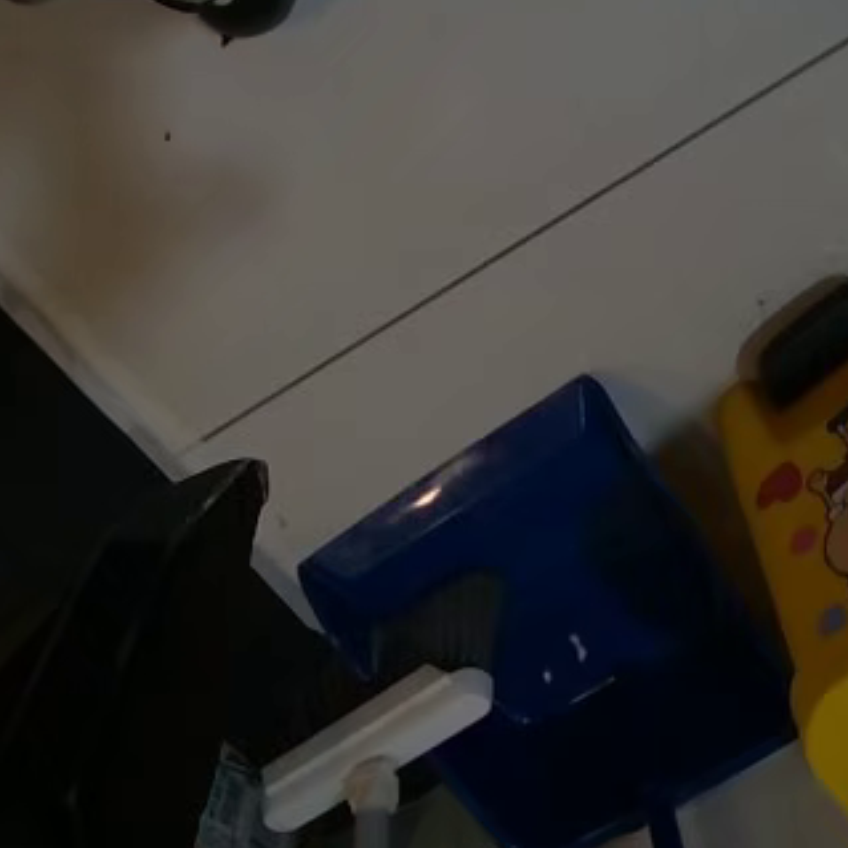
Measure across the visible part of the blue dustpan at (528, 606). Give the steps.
True size ≈ 27.1 cm
Edges: (438, 469), (661, 809)
Apparent size = √((661 − 438)² + (809 − 469)²) = 407 px
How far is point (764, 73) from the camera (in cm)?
64.0
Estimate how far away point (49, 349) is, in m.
0.719
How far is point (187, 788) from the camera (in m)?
0.087
